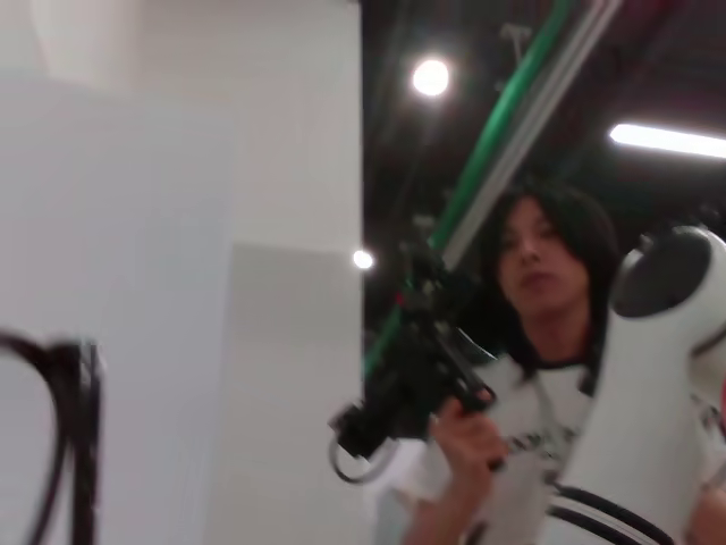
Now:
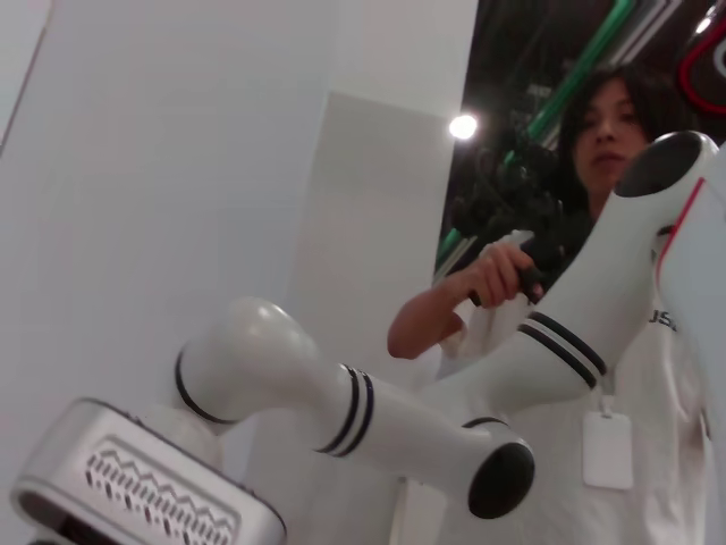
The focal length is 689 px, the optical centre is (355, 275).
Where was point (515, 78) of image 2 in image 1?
[400, 211]
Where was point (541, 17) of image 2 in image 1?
[415, 153]
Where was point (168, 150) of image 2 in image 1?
[42, 324]
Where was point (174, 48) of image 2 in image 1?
[44, 207]
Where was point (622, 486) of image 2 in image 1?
out of view
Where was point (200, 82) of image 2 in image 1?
[78, 241]
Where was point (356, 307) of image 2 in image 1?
[281, 468]
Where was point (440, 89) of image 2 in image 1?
[338, 225]
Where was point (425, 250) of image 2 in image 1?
[348, 392]
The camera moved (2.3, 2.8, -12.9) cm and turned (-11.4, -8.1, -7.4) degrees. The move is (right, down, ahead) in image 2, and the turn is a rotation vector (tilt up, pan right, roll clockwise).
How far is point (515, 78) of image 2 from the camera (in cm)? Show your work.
Match in image 1: (400, 211)
Lens distortion: small
Corrected for the turn = (400, 211) rotated by (11.4, 8.1, 7.4) degrees = (521, 79)
Parallax in x = 521 - 515 = 6 px, too small to triangulate
Depth by eye ~ 520.2 cm
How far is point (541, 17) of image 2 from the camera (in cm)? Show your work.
Match in image 1: (415, 153)
Lens distortion: small
Corrected for the turn = (415, 153) rotated by (11.4, 8.1, 7.4) degrees = (548, 16)
Parallax in x = 548 - 541 = 7 px, too small to triangulate
Depth by eye ~ 453.8 cm
